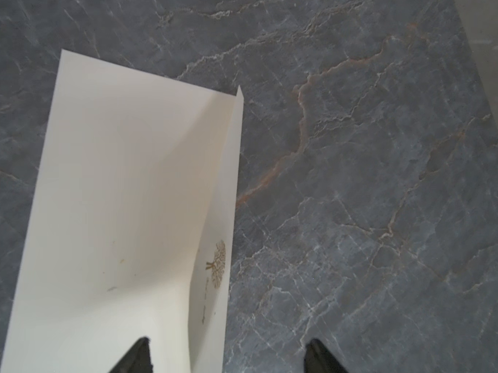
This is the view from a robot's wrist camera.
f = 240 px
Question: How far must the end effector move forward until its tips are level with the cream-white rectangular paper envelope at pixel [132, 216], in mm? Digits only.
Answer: 63

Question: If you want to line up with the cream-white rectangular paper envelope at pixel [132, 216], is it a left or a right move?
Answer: left

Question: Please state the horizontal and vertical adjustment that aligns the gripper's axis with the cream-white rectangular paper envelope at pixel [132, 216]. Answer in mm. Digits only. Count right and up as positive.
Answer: -54, 21

